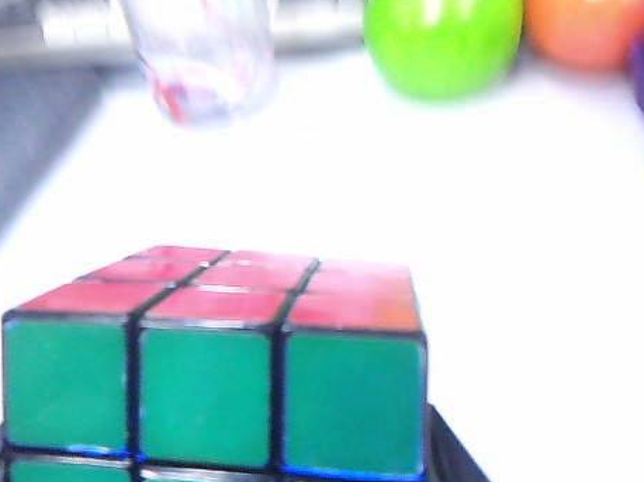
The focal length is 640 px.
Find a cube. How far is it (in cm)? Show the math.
Pixel: (207, 339)
Opposite edges: (204, 464), (214, 289)
Size in pixels = √((214 - 204)² + (464 - 289)²) = 175 px
Real size ≈ 2.4 cm
Depth = focal length × real size / size in pixels = 640 × 2.4 / 175 = 8.8 cm
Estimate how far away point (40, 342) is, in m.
0.086
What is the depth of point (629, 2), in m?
0.301
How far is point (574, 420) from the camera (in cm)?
19.4
